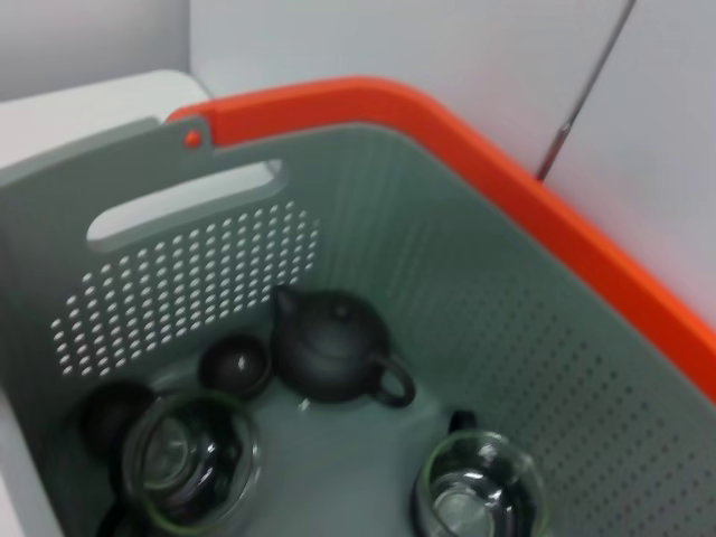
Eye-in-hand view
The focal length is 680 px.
viewer distance to the teapot at [333, 346]	17.7 inches
the teapot at [333, 346] breadth	3.3 inches
the small dark cup at [236, 363] distance from viewpoint	17.5 inches
